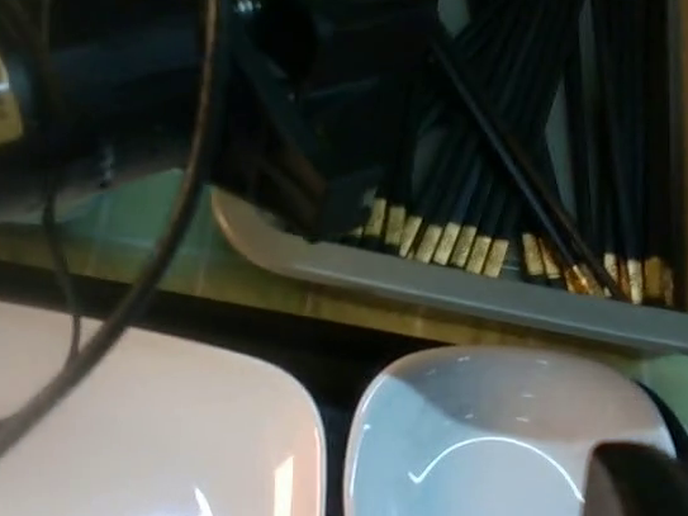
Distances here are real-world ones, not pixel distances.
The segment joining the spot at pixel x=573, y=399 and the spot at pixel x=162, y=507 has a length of seventeen centimetres.
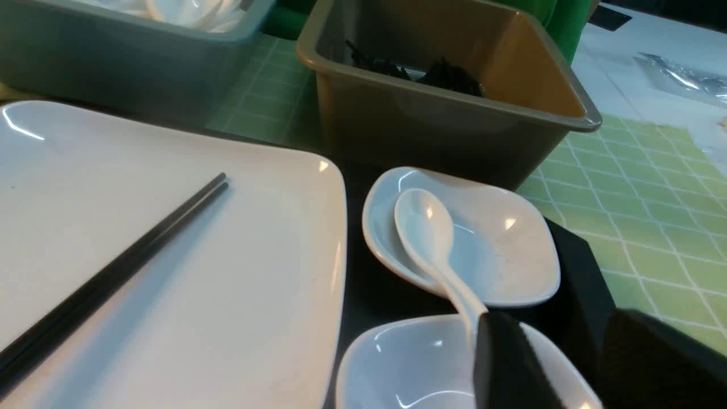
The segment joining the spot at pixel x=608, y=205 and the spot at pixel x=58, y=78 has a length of forty-seven centimetres.
